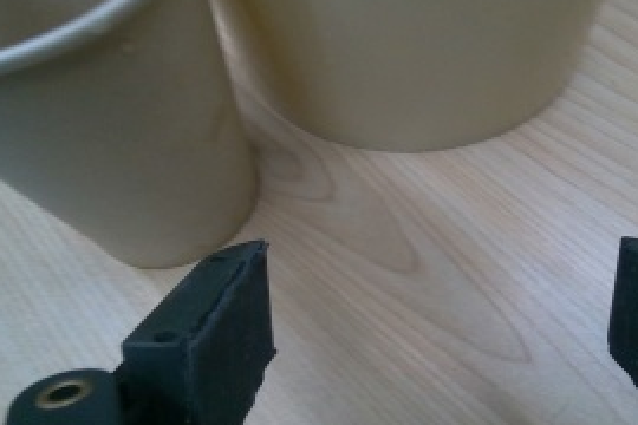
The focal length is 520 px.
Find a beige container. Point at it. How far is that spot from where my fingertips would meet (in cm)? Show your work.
Where the fingertips would meet: pixel (436, 263), depth ~ 11.2 cm
Beige container: pixel (412, 46), depth ~ 13.3 cm
Forward = object depth - fingertip depth = 13.3 - 11.2 = 2.1 cm
Right of the fingertips ~ -0.5 cm
Down from the fingertips ~ -5.5 cm
Straight-line distance = sqrt(forward**2 + right**2 + down**2) = sqrt(2.1**2 + (-0.5)**2 + (-5.5)**2) = 5.9 cm
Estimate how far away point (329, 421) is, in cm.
12.8
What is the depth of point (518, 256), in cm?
15.0
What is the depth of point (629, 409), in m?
0.127
